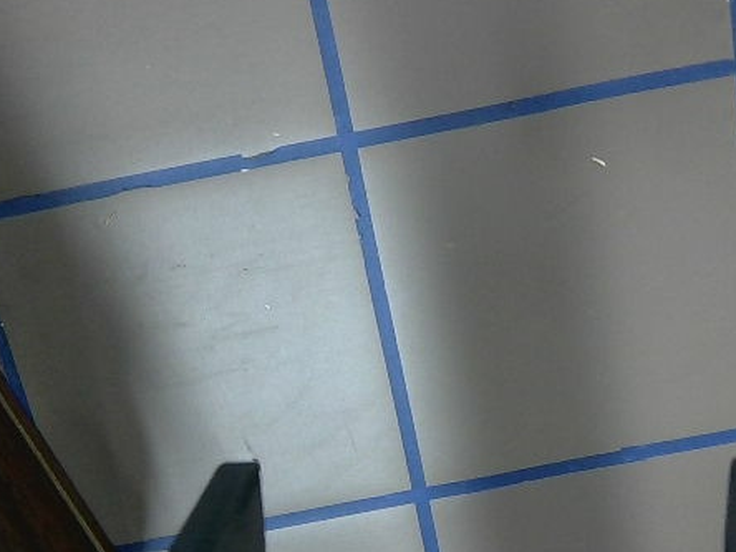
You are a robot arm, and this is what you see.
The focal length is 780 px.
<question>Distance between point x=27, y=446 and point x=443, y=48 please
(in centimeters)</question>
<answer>34.8 centimeters</answer>
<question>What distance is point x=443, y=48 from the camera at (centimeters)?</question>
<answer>44.8 centimeters</answer>
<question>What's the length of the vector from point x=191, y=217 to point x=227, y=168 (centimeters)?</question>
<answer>3.8 centimeters</answer>
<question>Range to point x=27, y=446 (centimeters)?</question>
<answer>49.4 centimeters</answer>
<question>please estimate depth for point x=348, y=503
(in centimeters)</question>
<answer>51.8 centimeters</answer>
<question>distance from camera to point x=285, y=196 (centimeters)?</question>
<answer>47.3 centimeters</answer>
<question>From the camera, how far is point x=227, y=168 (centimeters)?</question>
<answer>47.1 centimeters</answer>
